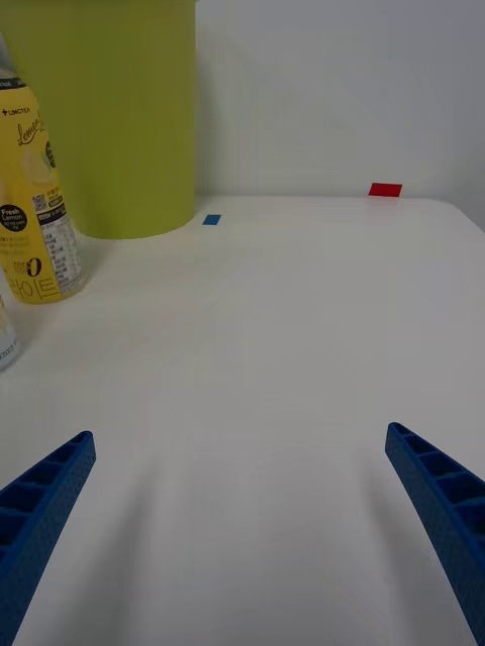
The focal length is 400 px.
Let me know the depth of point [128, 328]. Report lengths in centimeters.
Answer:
Point [128, 328] sits about 32 centimeters away.
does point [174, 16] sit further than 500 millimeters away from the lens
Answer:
No
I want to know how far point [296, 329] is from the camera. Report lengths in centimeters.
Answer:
Close to 31 centimeters.
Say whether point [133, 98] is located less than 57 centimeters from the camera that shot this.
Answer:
Yes
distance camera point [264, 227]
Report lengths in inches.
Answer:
It's 19 inches away.
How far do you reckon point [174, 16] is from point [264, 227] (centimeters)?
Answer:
approx 23 centimeters
